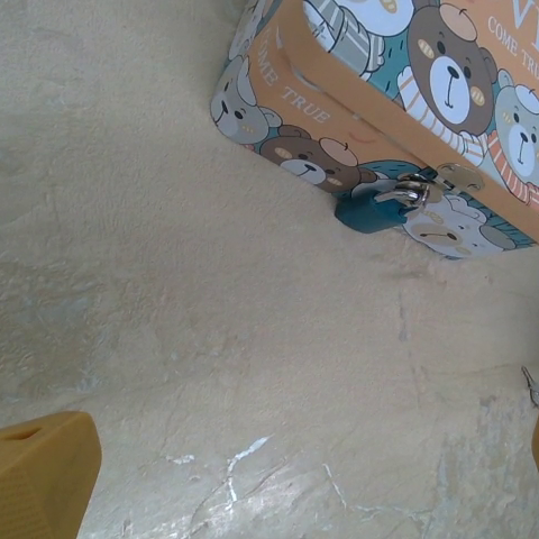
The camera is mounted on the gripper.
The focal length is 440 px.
(1) Once the photo is flipped left to right, which side of the frame holds the picture box located at <402, 101>, left or right? Answer in JSON.
Solution: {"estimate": "left"}
(2) After mirroring the image top-to-bottom, which would appear higher, the key located at <535, 389> or the padlock located at <371, 213>? Answer in JSON.
Solution: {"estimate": "the key"}
(3) Suppose the image is mirrored top-to-bottom; is the padlock located at <371, 213> then positioned lower in it than the key located at <535, 389>? Answer in JSON.
Solution: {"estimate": "yes"}
(4) In a top-bottom mirrored copy of this photo, which side shows the picture box located at <402, 101>, left or right? Answer in JSON.
Solution: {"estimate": "right"}
